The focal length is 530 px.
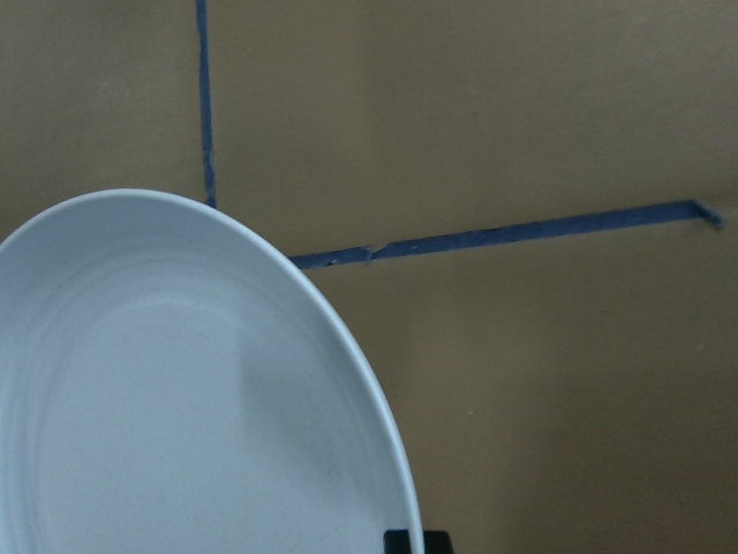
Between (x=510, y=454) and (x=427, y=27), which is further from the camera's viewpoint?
(x=427, y=27)

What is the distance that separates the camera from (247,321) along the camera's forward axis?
0.590 feet

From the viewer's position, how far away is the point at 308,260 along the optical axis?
1.184 ft

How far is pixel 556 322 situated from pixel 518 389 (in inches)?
1.70

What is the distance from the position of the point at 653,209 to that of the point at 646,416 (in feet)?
0.35

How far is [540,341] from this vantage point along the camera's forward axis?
0.30m

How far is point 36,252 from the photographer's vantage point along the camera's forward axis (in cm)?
18.8

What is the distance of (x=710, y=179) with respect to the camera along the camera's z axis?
268 mm

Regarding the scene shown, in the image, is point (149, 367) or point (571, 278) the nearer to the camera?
point (149, 367)

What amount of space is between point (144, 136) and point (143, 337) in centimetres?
29.2

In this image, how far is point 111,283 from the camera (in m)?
0.19

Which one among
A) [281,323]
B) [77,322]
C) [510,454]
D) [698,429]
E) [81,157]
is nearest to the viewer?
[281,323]

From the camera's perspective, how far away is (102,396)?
0.20 metres

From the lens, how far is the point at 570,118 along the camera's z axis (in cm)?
29.7

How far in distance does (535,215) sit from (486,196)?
0.03 m

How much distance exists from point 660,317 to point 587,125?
4.34 inches

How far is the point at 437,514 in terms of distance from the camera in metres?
0.31

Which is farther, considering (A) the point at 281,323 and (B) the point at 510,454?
(B) the point at 510,454

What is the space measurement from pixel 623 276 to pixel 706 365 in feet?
0.19

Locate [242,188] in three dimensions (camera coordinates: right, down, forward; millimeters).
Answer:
(-93, -63, 388)

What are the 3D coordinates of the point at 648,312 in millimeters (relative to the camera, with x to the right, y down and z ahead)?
(144, 19, 275)

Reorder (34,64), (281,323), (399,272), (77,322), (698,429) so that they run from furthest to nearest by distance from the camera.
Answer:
(34,64)
(399,272)
(698,429)
(77,322)
(281,323)

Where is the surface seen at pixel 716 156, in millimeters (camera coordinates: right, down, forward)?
(174, -60, 267)
